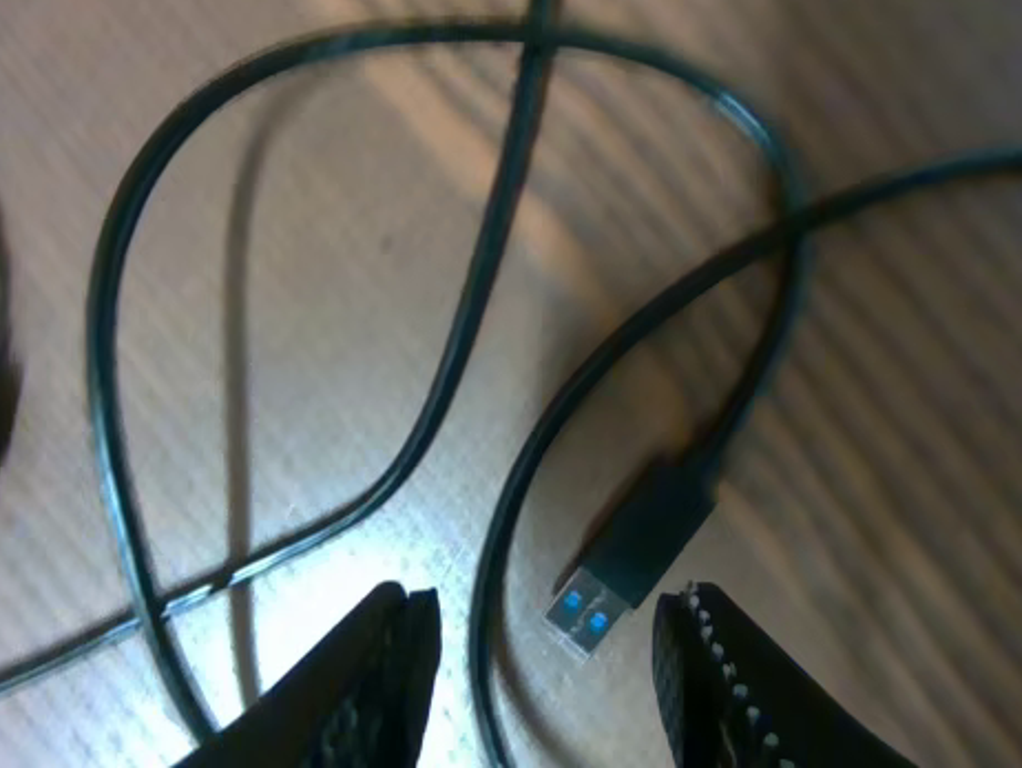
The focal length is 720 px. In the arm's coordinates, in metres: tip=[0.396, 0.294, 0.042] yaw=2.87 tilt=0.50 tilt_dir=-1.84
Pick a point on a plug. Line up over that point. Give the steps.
Plug: at (658, 516)
Going straight down, the gripper lands at: (542, 546)
Offset right in the picture ≈ 0.023 m
Offset up in the picture ≈ 0.007 m
Picture right, in the arm's axes = (cos(yaw), sin(yaw)) = (cos(2.87), sin(2.87)) = (-0.963, 0.268)
Picture up, in the arm's axes = (-sin(yaw), cos(yaw)) = (-0.268, -0.963)
Move = offset right * picture right + offset up * picture up = 0.023 * (-0.963, 0.268) + 0.007 * (-0.268, -0.963) = (-0.024, -0.001) m
Goal = tip + move = (0.396, 0.294) + (-0.024, -0.001) = (0.372, 0.293) m
Distance to move = sqrt((-0.024)^2 + (-0.001)^2) = 0.024 m
Lined up to begin with (within 0.02 m)? 0.024 >= 0.02, so no
